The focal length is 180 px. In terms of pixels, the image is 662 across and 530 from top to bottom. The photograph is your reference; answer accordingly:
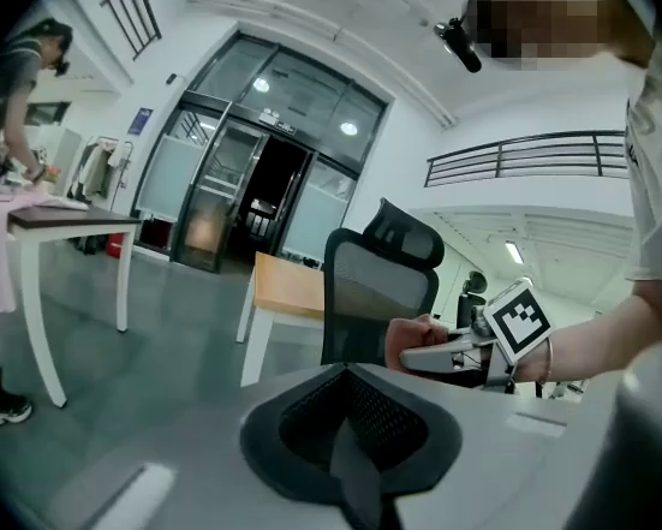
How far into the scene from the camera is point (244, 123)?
240.0cm

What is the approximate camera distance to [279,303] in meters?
0.46

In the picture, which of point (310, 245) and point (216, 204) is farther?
point (310, 245)

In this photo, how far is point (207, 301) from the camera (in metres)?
1.73

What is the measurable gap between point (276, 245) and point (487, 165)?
12.470 ft

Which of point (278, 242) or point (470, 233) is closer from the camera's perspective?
point (278, 242)

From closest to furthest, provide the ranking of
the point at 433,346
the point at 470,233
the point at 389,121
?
the point at 433,346, the point at 389,121, the point at 470,233

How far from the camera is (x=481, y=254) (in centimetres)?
444.1

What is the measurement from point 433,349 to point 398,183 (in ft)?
12.18

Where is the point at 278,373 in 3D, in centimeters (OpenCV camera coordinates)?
(-38.0, 74.7, 113.0)

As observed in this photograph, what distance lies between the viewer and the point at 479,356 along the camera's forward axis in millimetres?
150

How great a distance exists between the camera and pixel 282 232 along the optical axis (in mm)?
2986

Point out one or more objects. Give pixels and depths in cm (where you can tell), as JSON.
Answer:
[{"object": "chair", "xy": [377, 290], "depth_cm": 53.3}, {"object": "wooden desk", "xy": [287, 287]}, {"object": "white table", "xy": [70, 221]}]

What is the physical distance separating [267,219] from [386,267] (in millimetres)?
2846

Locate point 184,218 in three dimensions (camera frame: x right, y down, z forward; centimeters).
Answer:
(-221.5, -73.2, 236.1)

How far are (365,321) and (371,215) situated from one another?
116.59 inches

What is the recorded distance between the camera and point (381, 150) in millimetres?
3040

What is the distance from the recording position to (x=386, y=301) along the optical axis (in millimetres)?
546
